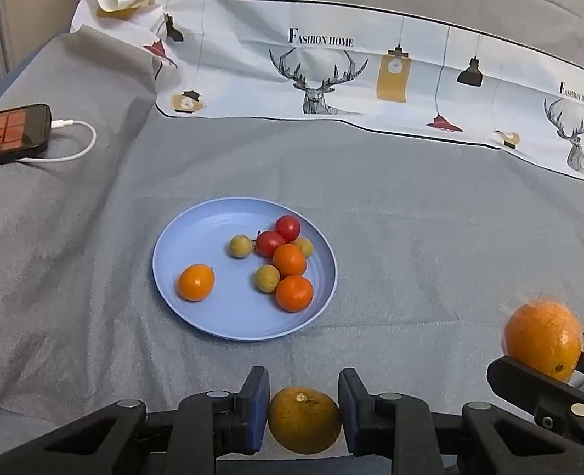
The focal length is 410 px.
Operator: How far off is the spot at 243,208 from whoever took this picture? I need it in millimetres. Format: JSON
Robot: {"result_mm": 482}
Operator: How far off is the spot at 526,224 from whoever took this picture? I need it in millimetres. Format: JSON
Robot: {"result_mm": 573}
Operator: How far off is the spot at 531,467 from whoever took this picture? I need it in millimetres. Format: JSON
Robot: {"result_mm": 57}
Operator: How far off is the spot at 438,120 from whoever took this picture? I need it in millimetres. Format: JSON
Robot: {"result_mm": 733}
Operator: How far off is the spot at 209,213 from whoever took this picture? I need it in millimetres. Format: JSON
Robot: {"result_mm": 467}
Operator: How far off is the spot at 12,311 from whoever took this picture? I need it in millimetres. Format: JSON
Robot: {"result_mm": 241}
